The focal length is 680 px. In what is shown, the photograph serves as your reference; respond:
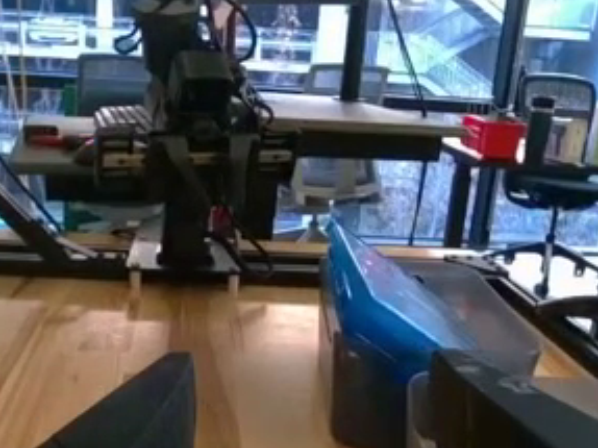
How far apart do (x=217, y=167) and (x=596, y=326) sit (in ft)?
1.36

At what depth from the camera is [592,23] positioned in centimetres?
352.0

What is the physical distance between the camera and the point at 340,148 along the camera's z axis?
1169 millimetres

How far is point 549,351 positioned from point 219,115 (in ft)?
1.25

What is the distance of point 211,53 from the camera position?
23.33 inches

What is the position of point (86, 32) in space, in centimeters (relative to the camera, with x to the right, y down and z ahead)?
(-97.4, -87.1, 305.7)

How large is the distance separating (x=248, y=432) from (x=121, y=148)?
266 mm

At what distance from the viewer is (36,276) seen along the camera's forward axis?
28.26 inches

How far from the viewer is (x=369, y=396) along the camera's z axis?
439 millimetres

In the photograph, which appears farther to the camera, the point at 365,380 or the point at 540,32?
the point at 540,32

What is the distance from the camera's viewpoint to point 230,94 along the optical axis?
58.8 centimetres

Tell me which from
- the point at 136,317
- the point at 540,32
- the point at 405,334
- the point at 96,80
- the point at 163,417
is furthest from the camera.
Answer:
the point at 540,32

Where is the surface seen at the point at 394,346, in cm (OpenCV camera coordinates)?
(5.8, 7.6, 41.9)

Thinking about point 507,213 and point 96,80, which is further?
point 507,213

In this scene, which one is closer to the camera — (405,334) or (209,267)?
(405,334)

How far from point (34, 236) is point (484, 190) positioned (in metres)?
2.94

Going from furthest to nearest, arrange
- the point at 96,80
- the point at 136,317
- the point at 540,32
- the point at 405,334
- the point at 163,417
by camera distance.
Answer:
the point at 540,32
the point at 96,80
the point at 136,317
the point at 405,334
the point at 163,417

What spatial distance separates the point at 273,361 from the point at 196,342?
0.238 ft

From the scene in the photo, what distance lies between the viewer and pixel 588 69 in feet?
11.74

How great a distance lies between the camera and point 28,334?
0.58 m

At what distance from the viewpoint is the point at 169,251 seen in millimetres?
742

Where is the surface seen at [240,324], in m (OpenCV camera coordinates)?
(-0.057, 0.097, 0.643)

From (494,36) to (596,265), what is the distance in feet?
4.18
